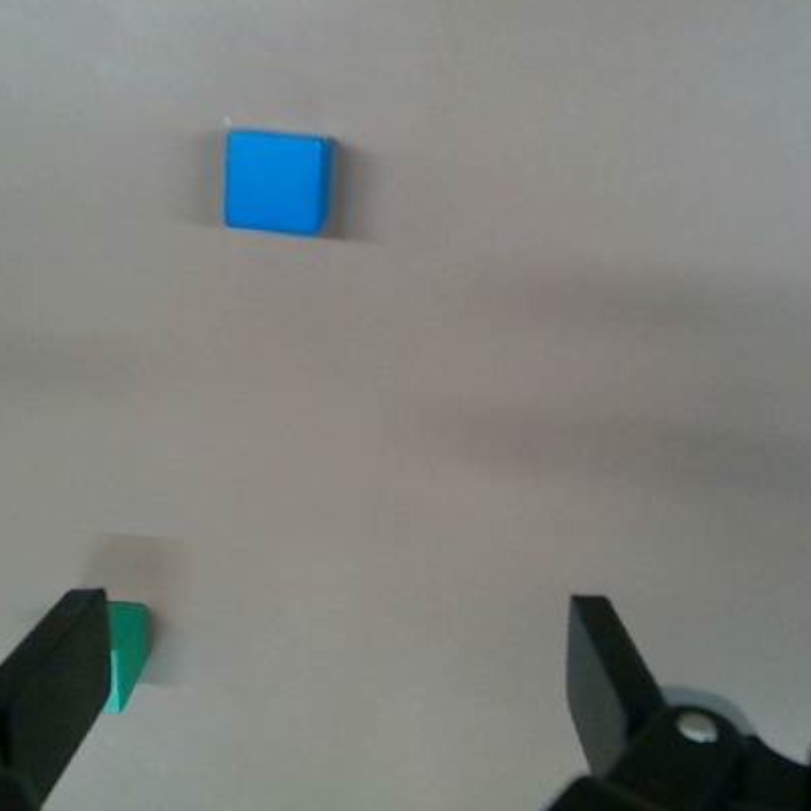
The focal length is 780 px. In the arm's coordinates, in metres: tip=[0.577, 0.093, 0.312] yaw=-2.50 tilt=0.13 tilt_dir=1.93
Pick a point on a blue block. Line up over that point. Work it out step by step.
Blue block: at (279, 174)
Going straight down, the gripper lands at: (394, 302)
Error right in the picture: about -0.058 m
Error up in the picture: about 0.078 m
Picture right, in the arm's axes = (cos(yaw), sin(yaw)) = (cos(-2.50), sin(-2.50)) = (-0.801, -0.598)
Picture up, in the arm's axes = (-sin(yaw), cos(yaw)) = (0.598, -0.801)
Move = error right * picture right + error up * picture up = -0.058 * (-0.801, -0.598) + 0.078 * (0.598, -0.801) = (0.093, -0.028) m
Target = tip + move = (0.577, 0.093) + (0.093, -0.028) = (0.670, 0.065) m
Distance to move = sqrt(0.093^2 + (-0.028)^2) = 0.097 m
Already lined up (within 0.02 m)? 0.097 >= 0.02, so no
